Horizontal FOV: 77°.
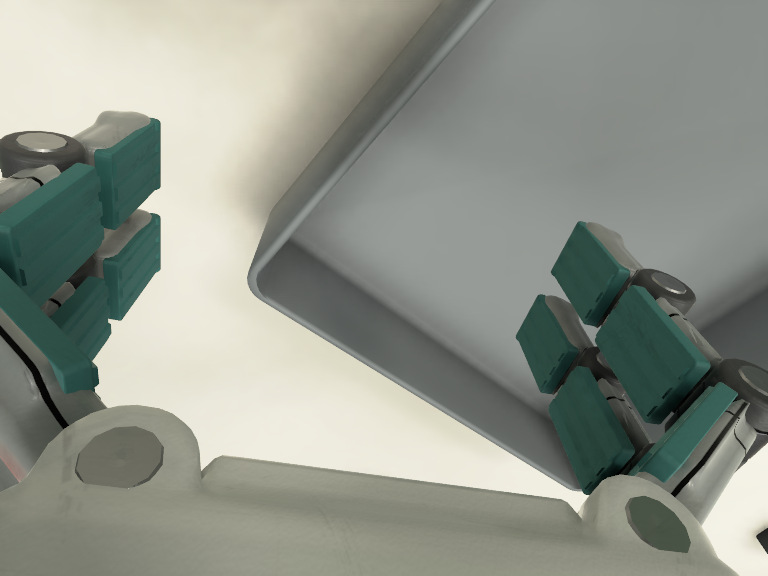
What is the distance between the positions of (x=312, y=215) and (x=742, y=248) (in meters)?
0.287

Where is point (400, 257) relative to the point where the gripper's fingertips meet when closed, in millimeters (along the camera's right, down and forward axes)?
(17, -7, 169)

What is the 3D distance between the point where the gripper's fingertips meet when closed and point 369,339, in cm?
15.0

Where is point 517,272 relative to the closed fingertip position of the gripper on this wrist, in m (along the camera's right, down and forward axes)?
(0.097, 0.003, 0.179)

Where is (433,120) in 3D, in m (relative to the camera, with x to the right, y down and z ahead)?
(0.028, -0.093, 0.268)

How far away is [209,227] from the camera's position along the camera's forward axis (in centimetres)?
30.7

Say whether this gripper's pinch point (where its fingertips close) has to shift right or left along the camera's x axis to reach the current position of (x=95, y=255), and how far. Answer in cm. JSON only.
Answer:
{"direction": "left", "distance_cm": 6.5}

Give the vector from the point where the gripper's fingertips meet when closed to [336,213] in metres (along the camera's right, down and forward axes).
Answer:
(-0.024, -0.033, 0.150)

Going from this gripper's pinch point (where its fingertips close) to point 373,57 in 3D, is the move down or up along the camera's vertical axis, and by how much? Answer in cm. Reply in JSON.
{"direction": "up", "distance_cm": 10.8}

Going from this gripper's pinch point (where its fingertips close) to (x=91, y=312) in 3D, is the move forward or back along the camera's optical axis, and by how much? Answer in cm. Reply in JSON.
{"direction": "back", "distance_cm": 4.1}

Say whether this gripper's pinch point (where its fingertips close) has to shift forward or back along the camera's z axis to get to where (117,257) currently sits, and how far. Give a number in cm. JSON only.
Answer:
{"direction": "back", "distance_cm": 2.9}

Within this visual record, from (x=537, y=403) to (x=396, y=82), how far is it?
29.5 cm

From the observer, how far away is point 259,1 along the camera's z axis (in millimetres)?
238

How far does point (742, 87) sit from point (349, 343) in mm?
259

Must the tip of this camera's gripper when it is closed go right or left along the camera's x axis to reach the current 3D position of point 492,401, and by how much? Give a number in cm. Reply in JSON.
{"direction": "right", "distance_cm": 8.6}

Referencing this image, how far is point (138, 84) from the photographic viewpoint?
0.258 m

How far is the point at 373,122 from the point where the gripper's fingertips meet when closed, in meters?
0.077

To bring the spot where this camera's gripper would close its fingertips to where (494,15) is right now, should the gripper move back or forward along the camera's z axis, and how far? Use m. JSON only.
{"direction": "forward", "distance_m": 0.091}

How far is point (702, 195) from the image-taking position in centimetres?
29.9

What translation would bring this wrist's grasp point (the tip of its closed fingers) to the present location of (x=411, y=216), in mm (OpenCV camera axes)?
(23, -31, 153)
